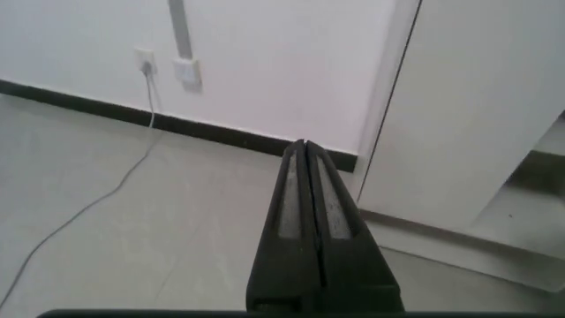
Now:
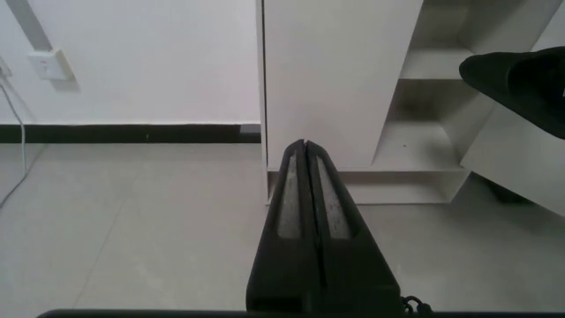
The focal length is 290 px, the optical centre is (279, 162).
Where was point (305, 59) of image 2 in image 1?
[429, 120]
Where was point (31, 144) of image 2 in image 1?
[155, 129]
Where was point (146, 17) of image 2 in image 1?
[275, 42]
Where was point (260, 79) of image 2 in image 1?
[377, 130]
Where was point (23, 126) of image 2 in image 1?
[153, 114]
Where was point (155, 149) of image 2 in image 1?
[252, 156]
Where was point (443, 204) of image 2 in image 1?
[545, 292]
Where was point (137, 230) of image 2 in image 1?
[226, 228]
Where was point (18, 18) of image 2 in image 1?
[175, 32]
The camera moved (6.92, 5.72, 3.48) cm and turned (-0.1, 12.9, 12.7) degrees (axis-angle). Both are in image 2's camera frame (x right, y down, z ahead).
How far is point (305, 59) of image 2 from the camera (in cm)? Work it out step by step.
Same point in image 1: (429, 120)
Lens distortion: small
Corrected for the turn = (429, 120) rotated by (0.1, -12.9, -12.7) degrees = (343, 100)
Parallax in y = 100 - 59 = 41 px
Pixels from centre = 100 - 162 = -62 px
Depth = (focal length × move down - pixels from centre × move ahead) / parallax = (290 × 5.72 - (-62) × 3.48) / 41 = (1658.8 - (-215.76)) / 41 = 1874.56 / 41 = 45.7 cm
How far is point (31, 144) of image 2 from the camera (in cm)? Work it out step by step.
Same point in image 1: (155, 129)
Lens distortion: small
Corrected for the turn = (155, 129) rotated by (0.1, -12.9, -12.7) degrees = (63, 164)
Parallax in x = 63 - 31 = 32 px
Pixels from centre = 63 - 279 = -216 px
Depth = (focal length × move right - pixels from centre × move ahead) / parallax = (290 × 6.92 - (-216) × 3.48) / 32 = (2006.8 - (-751.68)) / 32 = 2758.48 / 32 = 86.2 cm
